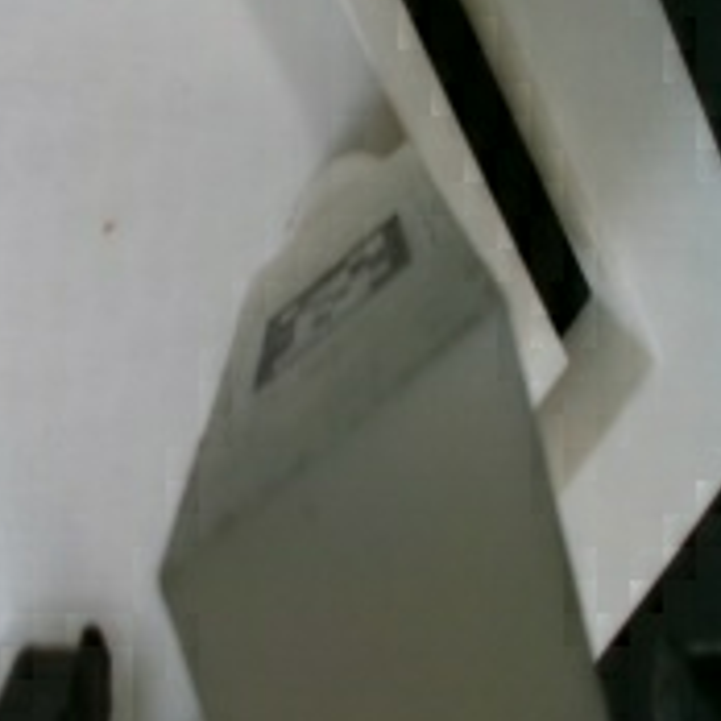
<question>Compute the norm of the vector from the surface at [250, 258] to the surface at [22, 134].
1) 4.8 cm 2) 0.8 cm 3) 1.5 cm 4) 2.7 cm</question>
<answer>1</answer>
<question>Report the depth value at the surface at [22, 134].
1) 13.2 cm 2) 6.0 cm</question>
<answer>1</answer>
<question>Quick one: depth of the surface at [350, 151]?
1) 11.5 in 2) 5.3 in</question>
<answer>2</answer>
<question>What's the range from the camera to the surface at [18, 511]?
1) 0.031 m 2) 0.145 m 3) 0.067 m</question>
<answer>2</answer>
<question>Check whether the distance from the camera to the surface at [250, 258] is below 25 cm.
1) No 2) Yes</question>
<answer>2</answer>
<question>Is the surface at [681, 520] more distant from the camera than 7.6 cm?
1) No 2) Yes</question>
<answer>2</answer>
